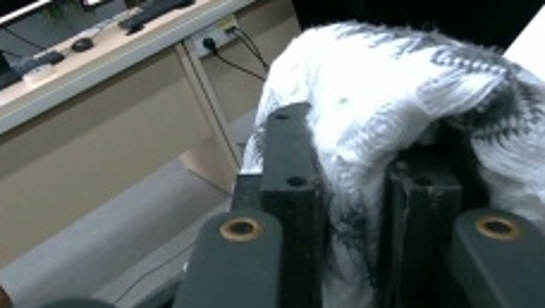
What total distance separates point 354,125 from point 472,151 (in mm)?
19

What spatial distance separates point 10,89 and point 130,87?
34.8 centimetres

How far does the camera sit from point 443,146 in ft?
0.28

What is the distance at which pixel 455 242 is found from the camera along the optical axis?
7.1 centimetres

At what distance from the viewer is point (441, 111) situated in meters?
0.08

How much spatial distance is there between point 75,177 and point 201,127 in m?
0.44

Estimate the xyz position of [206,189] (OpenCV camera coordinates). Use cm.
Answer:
(-27.2, 14.6, 221.2)

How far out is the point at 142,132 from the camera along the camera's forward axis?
5.520 feet

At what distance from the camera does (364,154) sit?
8.2 centimetres

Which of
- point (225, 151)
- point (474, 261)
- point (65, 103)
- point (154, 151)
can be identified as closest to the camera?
point (474, 261)

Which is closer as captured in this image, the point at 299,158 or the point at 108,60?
the point at 299,158

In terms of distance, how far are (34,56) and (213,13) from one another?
66.3 centimetres

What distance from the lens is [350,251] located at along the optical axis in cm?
8.6

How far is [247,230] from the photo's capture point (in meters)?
0.07

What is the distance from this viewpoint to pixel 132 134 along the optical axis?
65.67 inches

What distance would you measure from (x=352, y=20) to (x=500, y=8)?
1.483ft

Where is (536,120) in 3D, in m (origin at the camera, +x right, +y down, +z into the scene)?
(0.041, -0.005, 0.078)

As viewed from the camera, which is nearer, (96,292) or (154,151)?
(154,151)

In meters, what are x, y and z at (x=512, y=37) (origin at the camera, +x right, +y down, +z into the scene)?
(0.605, -0.294, 1.256)

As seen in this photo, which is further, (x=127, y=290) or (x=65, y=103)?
(x=127, y=290)

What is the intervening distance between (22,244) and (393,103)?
66.81 inches

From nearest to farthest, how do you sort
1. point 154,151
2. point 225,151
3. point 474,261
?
point 474,261 < point 154,151 < point 225,151

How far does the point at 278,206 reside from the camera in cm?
7.8
